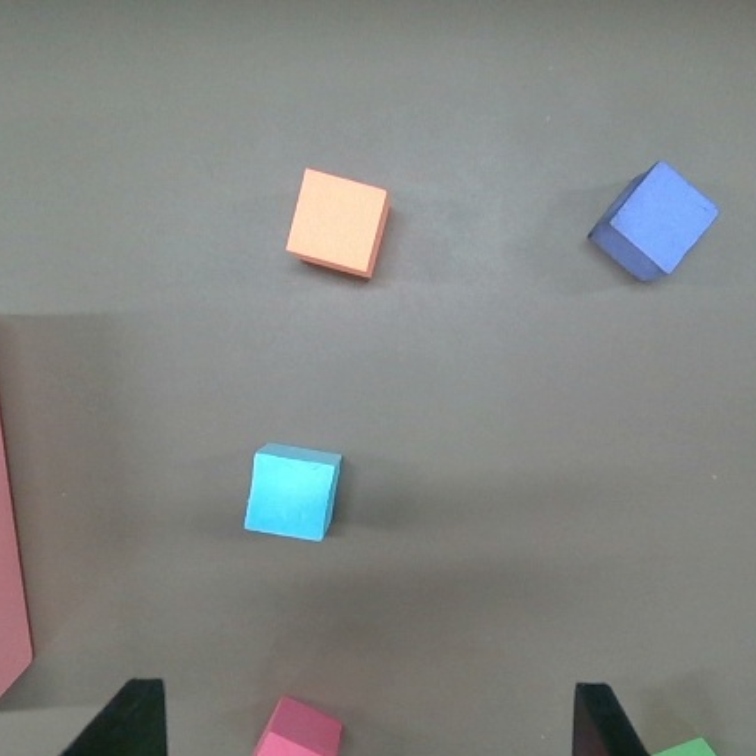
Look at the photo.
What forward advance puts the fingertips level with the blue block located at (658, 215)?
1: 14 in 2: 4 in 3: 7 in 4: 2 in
1
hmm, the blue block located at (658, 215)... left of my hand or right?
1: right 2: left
1
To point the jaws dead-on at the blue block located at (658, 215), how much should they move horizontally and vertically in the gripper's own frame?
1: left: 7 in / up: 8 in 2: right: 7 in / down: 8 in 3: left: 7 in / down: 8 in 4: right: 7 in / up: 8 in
4
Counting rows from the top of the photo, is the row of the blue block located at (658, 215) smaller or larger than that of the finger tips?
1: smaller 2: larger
1
